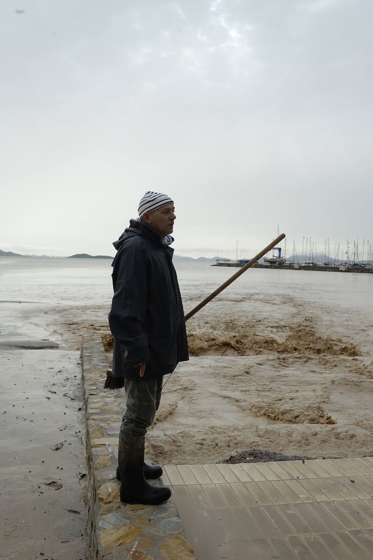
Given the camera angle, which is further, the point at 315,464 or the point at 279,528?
the point at 315,464

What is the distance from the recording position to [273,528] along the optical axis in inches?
103

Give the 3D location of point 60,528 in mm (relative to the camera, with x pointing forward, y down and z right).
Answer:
(2980, 1855, -943)

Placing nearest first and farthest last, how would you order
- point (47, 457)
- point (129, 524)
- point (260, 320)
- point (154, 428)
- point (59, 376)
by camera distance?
point (129, 524) → point (47, 457) → point (154, 428) → point (59, 376) → point (260, 320)

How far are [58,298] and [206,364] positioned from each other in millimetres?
14319

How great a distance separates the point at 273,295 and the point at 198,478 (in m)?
21.8

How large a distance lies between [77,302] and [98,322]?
245 inches

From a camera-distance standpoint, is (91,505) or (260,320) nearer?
(91,505)

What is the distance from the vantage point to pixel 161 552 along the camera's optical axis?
220cm

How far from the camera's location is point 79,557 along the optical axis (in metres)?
2.69

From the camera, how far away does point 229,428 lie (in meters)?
4.86

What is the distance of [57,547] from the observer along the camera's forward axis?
2.77 metres

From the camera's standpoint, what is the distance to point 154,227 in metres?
2.65

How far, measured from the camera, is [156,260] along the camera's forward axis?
2504 millimetres

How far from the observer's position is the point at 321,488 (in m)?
3.13

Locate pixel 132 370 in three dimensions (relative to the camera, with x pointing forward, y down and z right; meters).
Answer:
(2.44, 0.55, -0.33)

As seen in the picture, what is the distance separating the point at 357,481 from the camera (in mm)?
3301

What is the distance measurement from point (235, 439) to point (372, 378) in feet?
12.8

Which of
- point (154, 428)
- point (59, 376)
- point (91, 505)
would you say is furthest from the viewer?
point (59, 376)

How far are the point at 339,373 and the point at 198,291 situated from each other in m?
18.8

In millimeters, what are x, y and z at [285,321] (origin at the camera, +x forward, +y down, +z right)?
(13656, 1432, 3387)

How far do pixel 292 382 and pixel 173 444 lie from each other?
3214 mm

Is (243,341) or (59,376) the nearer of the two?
(59,376)
